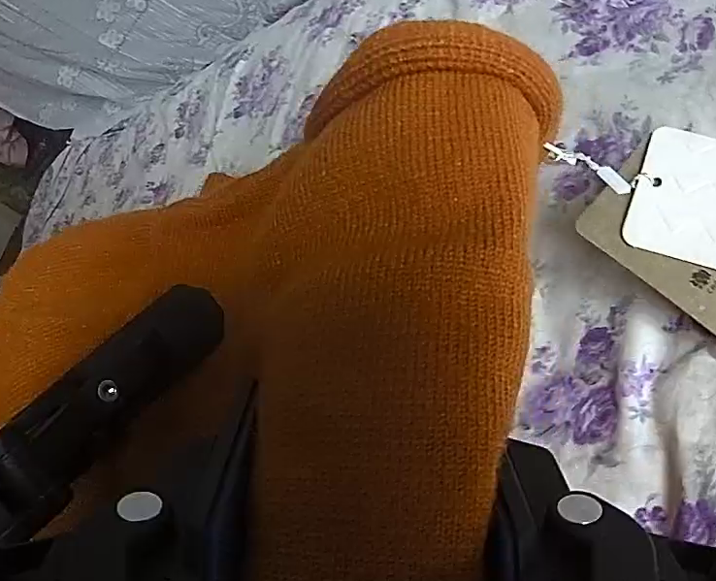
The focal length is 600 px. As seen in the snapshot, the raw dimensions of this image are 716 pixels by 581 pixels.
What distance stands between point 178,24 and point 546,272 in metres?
0.641

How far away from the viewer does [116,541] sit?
70mm

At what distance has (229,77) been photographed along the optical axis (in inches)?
21.07

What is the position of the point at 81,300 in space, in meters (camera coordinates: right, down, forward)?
(-0.077, 0.004, 0.156)

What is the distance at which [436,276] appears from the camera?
94 millimetres

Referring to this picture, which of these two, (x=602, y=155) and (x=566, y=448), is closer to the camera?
(x=566, y=448)

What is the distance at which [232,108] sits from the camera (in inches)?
19.89

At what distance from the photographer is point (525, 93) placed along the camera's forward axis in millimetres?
116

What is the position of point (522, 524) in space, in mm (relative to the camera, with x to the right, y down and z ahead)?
(24, 34, 81)

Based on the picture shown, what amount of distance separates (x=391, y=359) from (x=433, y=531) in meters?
0.027

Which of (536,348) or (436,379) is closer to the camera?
(436,379)

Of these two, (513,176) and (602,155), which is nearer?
(513,176)

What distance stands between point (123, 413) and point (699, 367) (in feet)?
0.537

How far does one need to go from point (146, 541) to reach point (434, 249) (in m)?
0.062

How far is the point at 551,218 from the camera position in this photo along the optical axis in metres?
0.230

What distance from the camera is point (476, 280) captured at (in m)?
0.094

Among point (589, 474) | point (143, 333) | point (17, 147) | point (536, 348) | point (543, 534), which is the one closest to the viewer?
point (543, 534)

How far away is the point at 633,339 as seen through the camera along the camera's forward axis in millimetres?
184

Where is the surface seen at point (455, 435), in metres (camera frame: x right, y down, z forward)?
(0.015, 0.022, 0.088)

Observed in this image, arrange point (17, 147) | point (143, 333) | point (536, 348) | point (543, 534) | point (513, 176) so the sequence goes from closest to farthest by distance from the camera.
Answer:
1. point (543, 534)
2. point (513, 176)
3. point (143, 333)
4. point (536, 348)
5. point (17, 147)

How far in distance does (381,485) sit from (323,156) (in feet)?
0.198

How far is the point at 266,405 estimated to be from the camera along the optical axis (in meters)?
0.100
